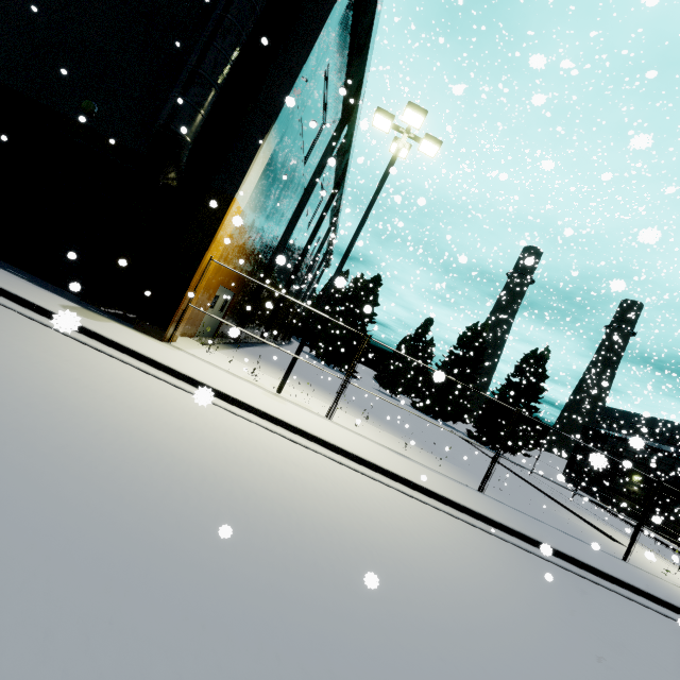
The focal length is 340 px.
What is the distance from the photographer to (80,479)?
11.5ft

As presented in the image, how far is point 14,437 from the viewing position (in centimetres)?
366

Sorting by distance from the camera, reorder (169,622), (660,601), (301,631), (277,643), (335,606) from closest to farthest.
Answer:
(169,622), (277,643), (301,631), (335,606), (660,601)

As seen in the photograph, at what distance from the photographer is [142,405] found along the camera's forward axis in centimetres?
601

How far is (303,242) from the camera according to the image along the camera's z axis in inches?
1142

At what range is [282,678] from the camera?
2.52m

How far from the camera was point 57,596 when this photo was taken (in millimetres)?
2334

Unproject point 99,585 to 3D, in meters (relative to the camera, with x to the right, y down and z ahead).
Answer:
(-1.81, 1.85, 2.56)

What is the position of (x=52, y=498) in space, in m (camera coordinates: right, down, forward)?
(-2.64, 1.46, 3.12)

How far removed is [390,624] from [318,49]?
14.7 m

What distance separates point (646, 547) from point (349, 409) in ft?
63.0

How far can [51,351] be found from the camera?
6.41 metres

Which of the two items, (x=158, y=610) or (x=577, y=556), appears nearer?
(x=158, y=610)

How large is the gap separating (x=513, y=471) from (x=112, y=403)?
25.5 meters

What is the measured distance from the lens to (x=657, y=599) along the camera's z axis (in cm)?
903

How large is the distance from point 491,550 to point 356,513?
3.57 meters

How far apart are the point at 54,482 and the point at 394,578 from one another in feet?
13.4

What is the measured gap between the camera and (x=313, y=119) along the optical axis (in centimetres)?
1634

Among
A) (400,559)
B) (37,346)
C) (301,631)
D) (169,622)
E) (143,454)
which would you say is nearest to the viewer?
(169,622)

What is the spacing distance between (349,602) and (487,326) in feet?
141

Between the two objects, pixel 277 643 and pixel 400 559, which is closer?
pixel 277 643

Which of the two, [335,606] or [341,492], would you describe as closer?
[335,606]

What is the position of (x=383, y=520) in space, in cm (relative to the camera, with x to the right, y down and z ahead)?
(78, 325, 614)
